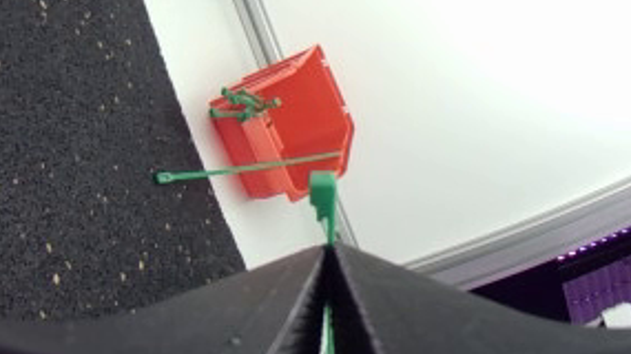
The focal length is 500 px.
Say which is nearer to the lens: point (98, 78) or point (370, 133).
Point (98, 78)
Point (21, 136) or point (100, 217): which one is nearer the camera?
Point (21, 136)
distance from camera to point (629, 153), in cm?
78.5 centimetres
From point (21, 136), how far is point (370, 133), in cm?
66.1 centimetres
